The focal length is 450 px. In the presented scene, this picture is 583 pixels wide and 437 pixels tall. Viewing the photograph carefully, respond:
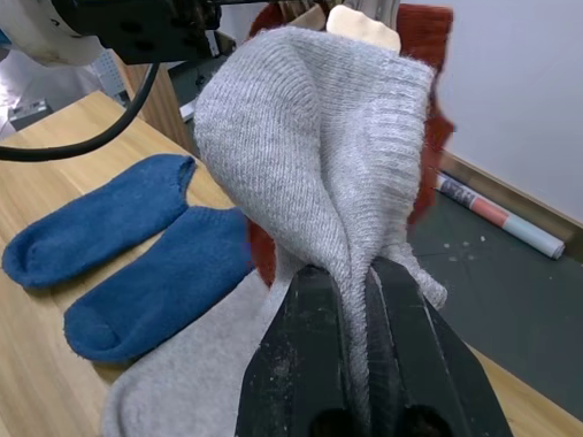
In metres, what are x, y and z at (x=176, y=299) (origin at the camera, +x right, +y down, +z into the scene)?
(-0.089, 0.063, 0.351)

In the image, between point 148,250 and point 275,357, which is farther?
point 148,250

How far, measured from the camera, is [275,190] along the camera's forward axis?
9.0 centimetres

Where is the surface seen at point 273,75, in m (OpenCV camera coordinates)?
(-0.004, -0.030, 0.094)

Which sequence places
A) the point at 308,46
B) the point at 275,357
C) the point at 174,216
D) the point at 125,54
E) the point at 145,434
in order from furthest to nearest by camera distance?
the point at 174,216, the point at 145,434, the point at 125,54, the point at 308,46, the point at 275,357

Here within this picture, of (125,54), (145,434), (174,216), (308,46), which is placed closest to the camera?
(308,46)

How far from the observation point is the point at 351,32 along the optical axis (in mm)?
130

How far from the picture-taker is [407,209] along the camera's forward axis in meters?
0.101

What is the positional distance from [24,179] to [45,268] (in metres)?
0.145

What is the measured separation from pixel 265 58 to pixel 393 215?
4.4cm

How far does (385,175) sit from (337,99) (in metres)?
0.022

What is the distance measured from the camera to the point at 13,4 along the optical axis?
5.32 inches

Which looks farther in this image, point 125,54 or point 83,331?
point 83,331

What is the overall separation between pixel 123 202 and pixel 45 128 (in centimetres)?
19.5

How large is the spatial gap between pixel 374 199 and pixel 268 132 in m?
0.027

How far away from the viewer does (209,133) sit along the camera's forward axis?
0.090 m

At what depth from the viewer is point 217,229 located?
399mm

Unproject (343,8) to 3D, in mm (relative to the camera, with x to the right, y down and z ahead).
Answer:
(15, -62, 133)

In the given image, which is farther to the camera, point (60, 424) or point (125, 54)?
point (60, 424)

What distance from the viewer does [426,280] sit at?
0.328ft

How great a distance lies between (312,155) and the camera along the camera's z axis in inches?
3.74

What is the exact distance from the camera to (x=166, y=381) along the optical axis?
307 millimetres

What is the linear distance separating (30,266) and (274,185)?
1.220 feet
